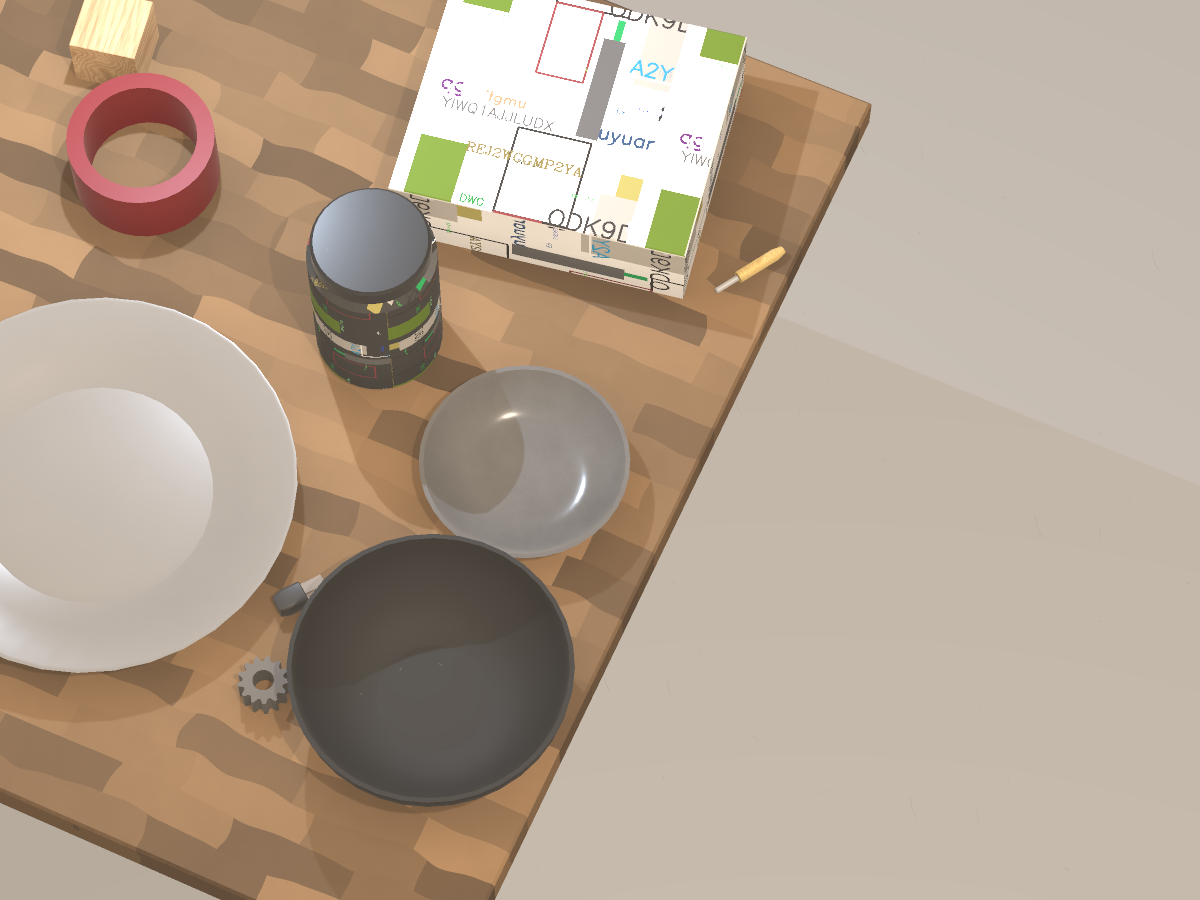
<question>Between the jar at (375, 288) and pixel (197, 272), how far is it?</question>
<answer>About 0.7 ft</answer>
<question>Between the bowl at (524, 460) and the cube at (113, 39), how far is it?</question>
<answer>About 1.3 ft</answer>
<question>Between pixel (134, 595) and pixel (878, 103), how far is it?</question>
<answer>About 4.3 ft</answer>
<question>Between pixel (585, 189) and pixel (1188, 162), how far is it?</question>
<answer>About 3.8 ft</answer>
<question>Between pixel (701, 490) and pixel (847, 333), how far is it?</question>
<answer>About 0.7 ft</answer>
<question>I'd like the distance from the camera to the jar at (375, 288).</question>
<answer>About 8.4 ft</answer>
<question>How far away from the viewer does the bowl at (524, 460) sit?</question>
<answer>About 8.7 ft</answer>
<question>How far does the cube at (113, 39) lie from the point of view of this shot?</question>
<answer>About 9.0 ft</answer>
